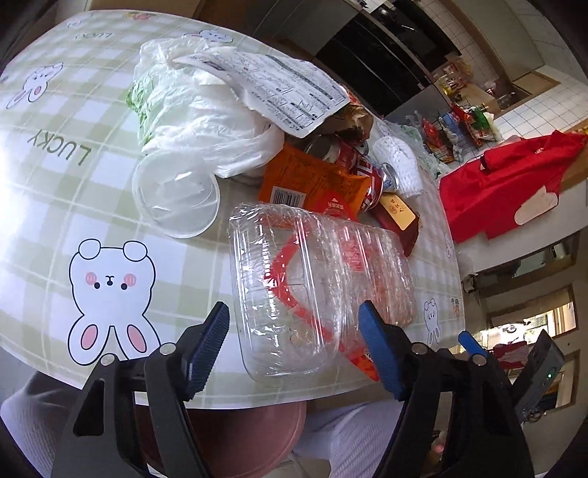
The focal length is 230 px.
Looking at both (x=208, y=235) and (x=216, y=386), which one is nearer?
(x=216, y=386)

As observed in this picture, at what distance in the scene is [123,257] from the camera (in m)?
0.13

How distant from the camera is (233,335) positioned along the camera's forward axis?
0.16 meters

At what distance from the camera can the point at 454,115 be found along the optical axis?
3.698 feet

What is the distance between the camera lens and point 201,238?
17.1cm

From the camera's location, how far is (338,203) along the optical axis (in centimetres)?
21.1

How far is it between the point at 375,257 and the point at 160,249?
16.5 centimetres

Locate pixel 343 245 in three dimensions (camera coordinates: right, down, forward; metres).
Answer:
(0.035, 0.001, 0.150)

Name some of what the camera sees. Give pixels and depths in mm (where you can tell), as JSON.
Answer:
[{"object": "checked tablecloth", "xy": [55, 205]}, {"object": "white plastic bag", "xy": [198, 114], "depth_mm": 120}, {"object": "brown round bin", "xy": [242, 437]}, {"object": "clear plastic clamshell box", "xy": [308, 290]}, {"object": "clear lid", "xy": [176, 191]}, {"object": "printed paper", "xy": [287, 88], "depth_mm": 150}]

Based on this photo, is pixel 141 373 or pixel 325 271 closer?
pixel 141 373

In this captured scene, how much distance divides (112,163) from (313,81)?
0.652 ft

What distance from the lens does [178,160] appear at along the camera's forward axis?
122 mm

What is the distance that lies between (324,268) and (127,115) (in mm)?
234

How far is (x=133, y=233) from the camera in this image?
139mm

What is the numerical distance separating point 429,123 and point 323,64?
112.7 cm

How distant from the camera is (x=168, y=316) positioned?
13.7 cm

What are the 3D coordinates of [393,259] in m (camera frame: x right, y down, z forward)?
(0.089, 0.013, 0.186)

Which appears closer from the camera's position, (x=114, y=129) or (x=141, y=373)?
(x=141, y=373)
